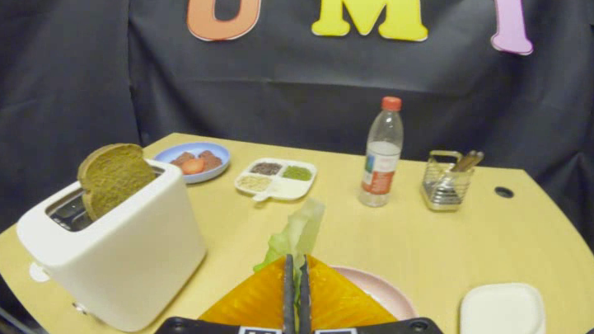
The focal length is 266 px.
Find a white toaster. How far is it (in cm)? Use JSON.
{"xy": [119, 255], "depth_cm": 16.9}
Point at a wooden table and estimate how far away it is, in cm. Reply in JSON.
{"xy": [400, 236], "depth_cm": 40.6}
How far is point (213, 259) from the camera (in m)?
0.337
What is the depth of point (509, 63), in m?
0.649
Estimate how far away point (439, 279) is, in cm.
29.7
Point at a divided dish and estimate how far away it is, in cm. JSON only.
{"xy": [276, 179], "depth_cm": 56.5}
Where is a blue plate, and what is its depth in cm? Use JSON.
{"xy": [210, 176], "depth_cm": 56.1}
